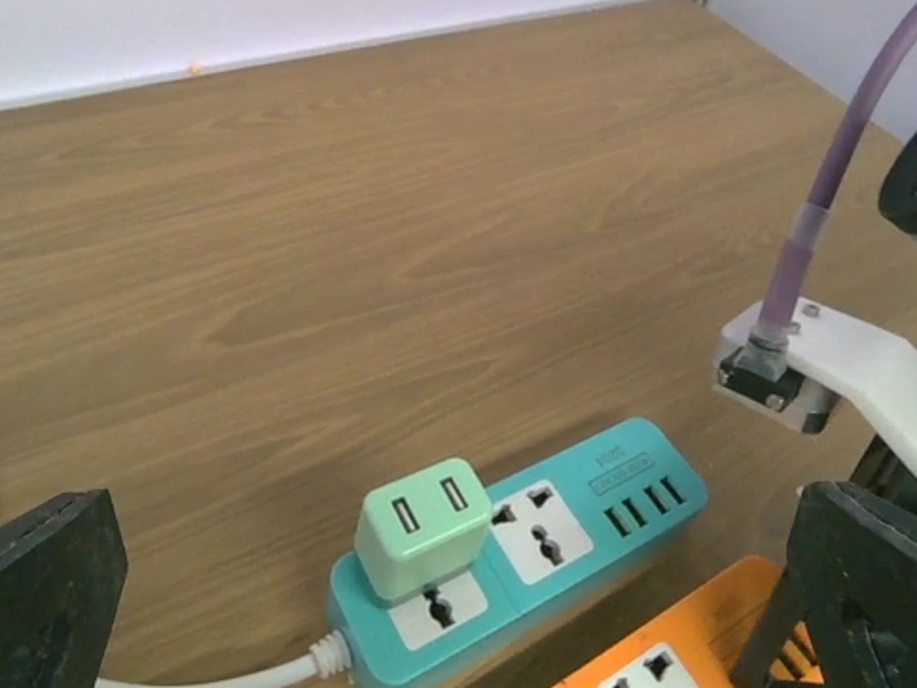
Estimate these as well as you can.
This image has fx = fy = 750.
Query: Is the teal power strip to the right of the fingers?
Result: yes
Query: To put the plug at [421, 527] where the teal power strip is, should it go right or left in the photo?
Result: right
Query: Assess: does a 10 in forward motion of the gripper leave the fingertips short of the teal power strip?
Result: no
